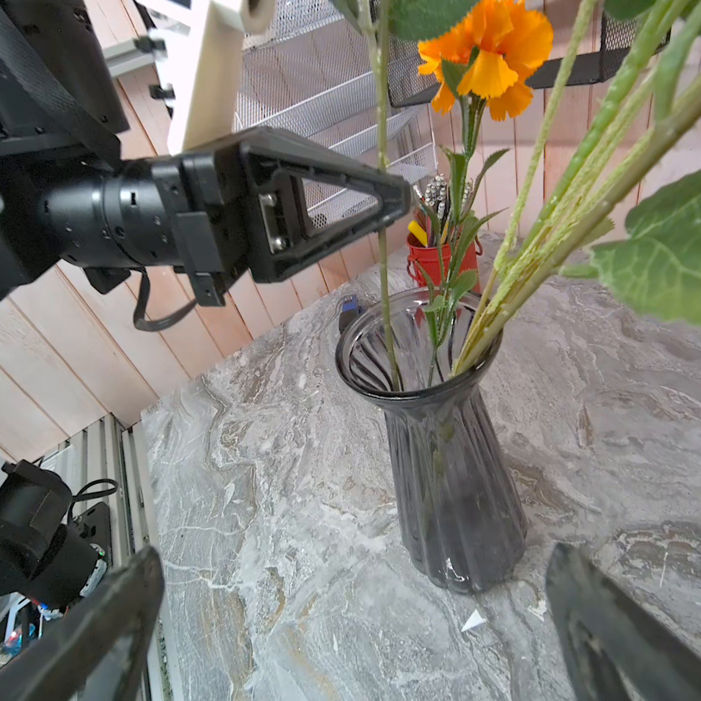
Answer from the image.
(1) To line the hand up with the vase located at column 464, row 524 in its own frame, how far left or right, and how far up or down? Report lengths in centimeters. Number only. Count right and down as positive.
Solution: (7.1, 13.3)
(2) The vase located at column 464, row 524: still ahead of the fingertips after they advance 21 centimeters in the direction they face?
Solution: No
